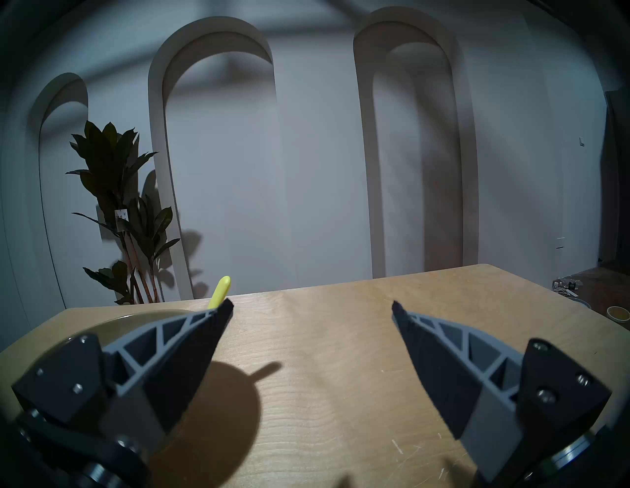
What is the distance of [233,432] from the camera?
0.707 feet

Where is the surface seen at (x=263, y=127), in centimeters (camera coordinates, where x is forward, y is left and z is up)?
(155.4, 31.9, 77.7)

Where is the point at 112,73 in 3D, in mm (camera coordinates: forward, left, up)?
(1229, 1313, 1120)

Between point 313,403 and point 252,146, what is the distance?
5.286ft

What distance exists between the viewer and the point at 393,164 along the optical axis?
5.473 ft

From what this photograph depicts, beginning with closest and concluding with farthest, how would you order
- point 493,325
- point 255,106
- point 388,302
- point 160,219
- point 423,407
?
point 423,407
point 493,325
point 388,302
point 160,219
point 255,106

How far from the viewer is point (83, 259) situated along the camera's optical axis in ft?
5.193

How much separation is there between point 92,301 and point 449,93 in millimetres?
3211

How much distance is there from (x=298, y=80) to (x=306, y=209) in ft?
2.570

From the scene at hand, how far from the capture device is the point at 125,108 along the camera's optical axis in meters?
1.287

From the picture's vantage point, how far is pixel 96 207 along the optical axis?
1.398 m

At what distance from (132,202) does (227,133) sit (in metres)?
0.748

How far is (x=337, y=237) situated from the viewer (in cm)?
154.9

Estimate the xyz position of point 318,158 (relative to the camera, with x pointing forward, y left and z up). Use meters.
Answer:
(1.452, -0.043, 0.521)

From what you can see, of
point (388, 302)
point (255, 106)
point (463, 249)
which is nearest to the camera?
point (388, 302)

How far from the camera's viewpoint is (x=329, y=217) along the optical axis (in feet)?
4.998

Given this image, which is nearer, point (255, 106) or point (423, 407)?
point (423, 407)

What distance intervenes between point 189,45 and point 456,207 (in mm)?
2272

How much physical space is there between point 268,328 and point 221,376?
125 mm

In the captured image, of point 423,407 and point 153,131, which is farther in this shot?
point 153,131

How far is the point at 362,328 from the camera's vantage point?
0.385 meters

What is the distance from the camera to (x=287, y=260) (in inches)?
67.43

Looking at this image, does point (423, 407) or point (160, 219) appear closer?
point (423, 407)
